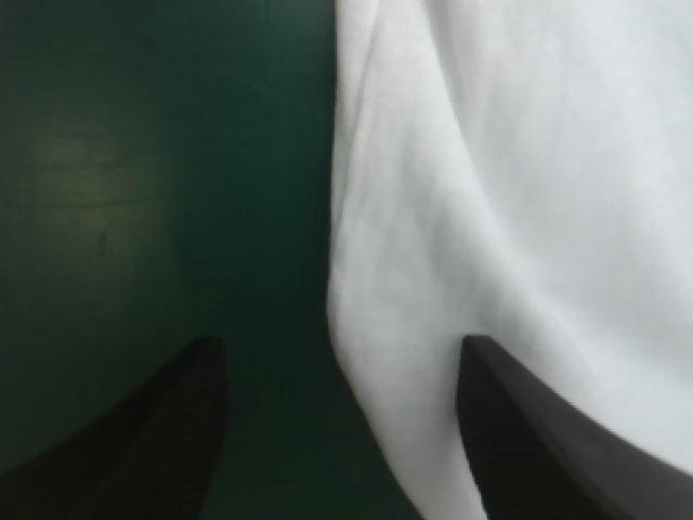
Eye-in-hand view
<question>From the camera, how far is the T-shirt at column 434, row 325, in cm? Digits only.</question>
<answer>13.1</answer>
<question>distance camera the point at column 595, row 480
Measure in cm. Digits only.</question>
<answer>6.7</answer>
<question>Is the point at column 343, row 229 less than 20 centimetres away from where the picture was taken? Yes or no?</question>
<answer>Yes</answer>
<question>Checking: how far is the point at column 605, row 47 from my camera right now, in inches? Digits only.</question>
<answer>4.6</answer>
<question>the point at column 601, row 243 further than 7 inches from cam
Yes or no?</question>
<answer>No</answer>
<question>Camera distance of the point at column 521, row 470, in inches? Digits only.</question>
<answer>3.4</answer>
